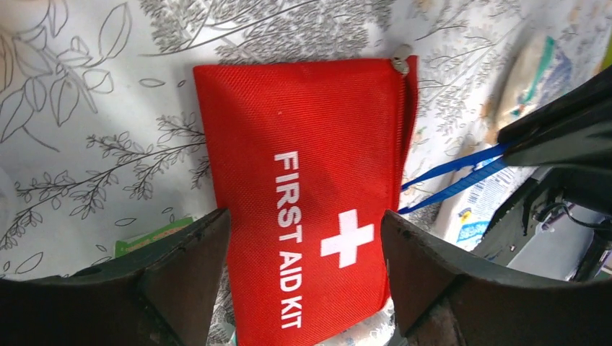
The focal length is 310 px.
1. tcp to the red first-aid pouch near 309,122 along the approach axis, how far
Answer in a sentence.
Moving straight along its axis, the tool tip reaches the level of the red first-aid pouch near 309,122 after 1.3 in.
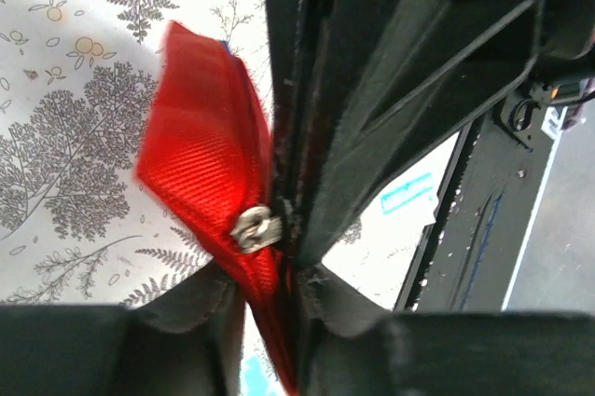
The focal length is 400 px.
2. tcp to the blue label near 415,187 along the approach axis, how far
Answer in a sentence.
Moving straight along its axis, the tool tip reaches the level of the blue label near 415,187 after 6.0 in.
